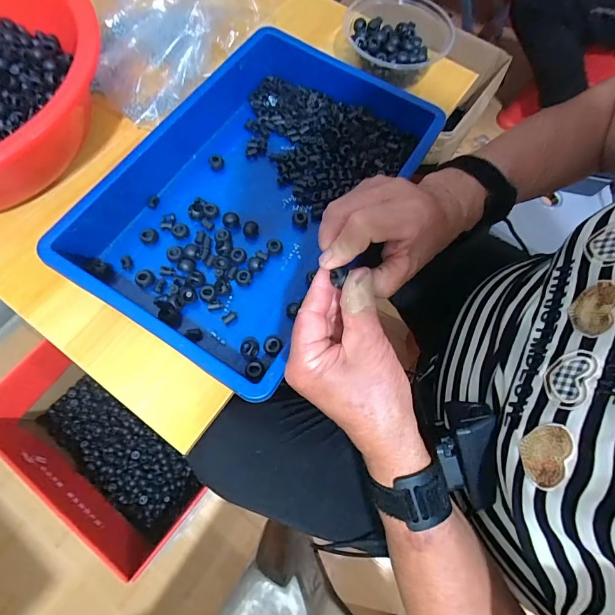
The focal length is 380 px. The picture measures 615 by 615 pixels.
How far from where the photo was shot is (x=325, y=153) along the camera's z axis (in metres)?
0.44

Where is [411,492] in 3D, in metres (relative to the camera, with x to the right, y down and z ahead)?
(0.063, 0.113, 0.240)

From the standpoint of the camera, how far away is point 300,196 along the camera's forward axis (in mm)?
422

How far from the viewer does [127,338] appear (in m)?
0.37

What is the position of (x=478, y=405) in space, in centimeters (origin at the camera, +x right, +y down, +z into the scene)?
(11.9, 6.8, 27.0)

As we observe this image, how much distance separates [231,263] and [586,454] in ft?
1.04

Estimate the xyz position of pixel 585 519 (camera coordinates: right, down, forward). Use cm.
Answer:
(13.1, 10.0, 18.7)

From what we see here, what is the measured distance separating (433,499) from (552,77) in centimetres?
117.2

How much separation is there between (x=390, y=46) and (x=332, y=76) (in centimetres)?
9.5

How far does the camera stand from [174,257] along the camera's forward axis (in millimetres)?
387

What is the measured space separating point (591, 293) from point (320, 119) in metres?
0.34

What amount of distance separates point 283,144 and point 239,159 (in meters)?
0.06

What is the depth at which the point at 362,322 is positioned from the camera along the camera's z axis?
0.24 m

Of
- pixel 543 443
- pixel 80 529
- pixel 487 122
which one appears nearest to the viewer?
pixel 543 443

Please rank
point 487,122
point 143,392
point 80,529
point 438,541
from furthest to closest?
point 487,122 → point 80,529 → point 143,392 → point 438,541

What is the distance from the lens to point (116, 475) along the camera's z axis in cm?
71.8

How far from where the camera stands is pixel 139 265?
395 mm

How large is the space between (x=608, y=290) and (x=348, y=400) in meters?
0.17

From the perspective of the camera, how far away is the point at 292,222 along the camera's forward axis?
41.2cm

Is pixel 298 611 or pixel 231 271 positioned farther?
pixel 298 611

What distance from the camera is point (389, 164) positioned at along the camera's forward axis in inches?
16.62

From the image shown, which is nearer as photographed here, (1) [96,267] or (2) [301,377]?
(2) [301,377]

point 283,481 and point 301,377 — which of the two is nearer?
point 301,377
